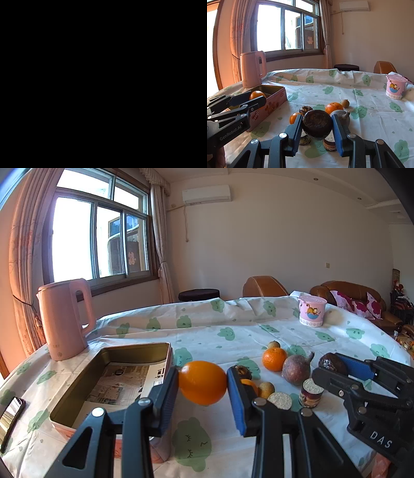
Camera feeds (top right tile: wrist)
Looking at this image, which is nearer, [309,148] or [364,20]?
[309,148]

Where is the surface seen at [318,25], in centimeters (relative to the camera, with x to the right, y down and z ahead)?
(16.7, -150.8, 216.8)

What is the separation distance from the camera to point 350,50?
7.531 ft

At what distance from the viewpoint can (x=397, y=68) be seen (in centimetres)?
164.0

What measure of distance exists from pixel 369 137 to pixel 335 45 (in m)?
2.689

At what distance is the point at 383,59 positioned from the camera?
6.042 feet

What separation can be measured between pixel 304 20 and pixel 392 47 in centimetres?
215.5

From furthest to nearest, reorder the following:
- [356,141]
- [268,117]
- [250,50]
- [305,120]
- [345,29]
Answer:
[345,29] → [250,50] → [268,117] → [305,120] → [356,141]

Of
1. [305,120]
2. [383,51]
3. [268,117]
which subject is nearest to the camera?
[305,120]

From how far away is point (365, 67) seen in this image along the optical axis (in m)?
2.184

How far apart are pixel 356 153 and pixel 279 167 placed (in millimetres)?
50

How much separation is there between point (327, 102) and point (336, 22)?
8.946 feet

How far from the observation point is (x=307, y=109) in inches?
9.54

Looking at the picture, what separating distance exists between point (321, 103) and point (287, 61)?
4.784ft

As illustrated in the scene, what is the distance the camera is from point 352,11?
1.892 meters

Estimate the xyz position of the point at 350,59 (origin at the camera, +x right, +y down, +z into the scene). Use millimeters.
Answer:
(1048, -662, 2378)

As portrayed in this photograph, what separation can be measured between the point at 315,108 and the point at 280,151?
23.1 centimetres

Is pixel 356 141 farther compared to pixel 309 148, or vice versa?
pixel 309 148

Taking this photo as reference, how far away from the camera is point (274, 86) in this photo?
36.5 centimetres

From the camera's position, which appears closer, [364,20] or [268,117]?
[268,117]

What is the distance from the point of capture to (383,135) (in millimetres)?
143

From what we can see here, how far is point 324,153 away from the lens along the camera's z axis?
0.136 metres

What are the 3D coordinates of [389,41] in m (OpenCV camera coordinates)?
(1.865, -1.089, 1.589)
